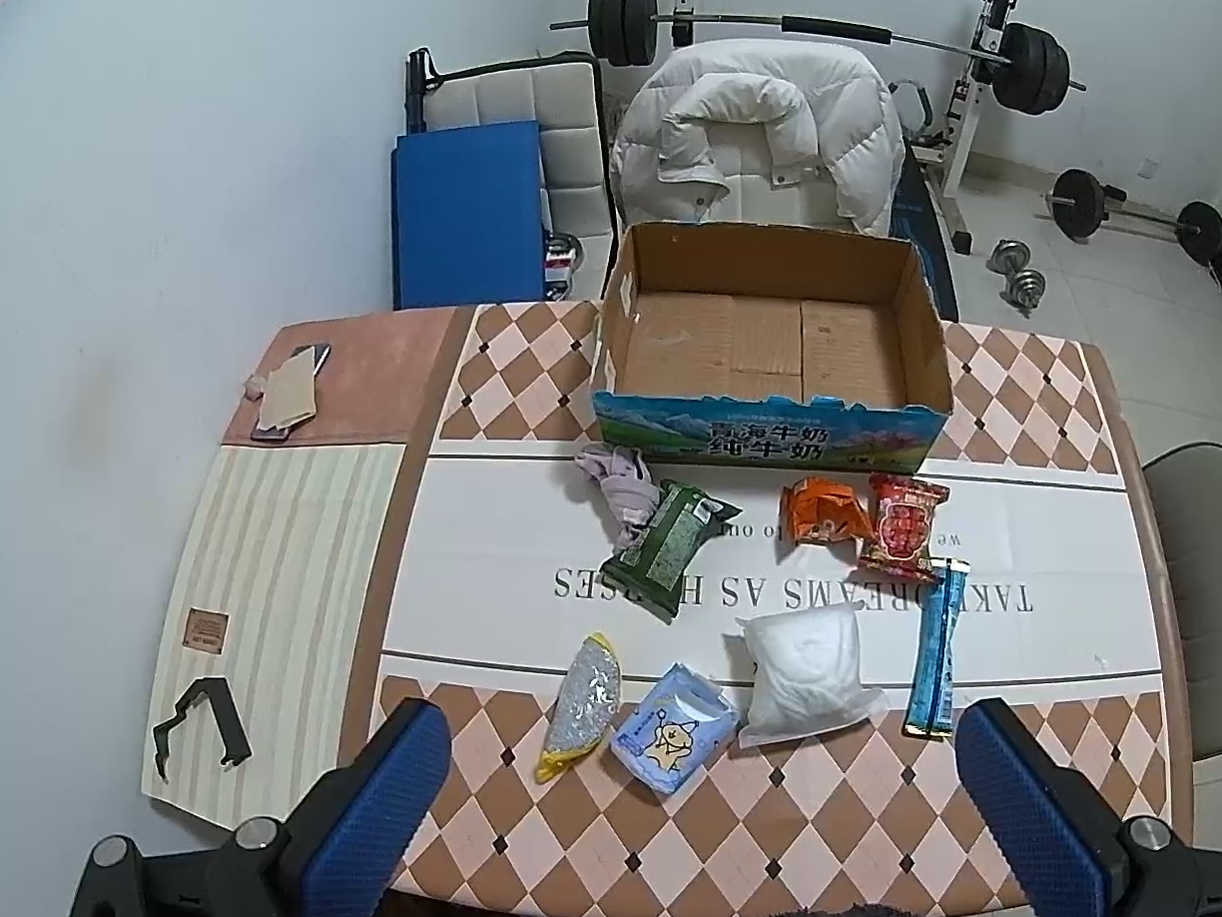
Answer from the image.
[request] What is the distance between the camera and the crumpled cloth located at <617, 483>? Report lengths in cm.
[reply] around 59.4 cm
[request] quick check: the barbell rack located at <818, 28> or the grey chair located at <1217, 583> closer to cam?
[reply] the grey chair
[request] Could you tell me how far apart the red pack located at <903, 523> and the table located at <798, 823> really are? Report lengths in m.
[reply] around 0.299 m
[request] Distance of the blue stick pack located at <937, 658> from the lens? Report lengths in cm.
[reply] around 54.8 cm
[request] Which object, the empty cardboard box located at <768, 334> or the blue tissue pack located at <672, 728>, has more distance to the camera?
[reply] the empty cardboard box
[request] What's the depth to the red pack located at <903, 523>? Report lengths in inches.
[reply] around 23.0 in
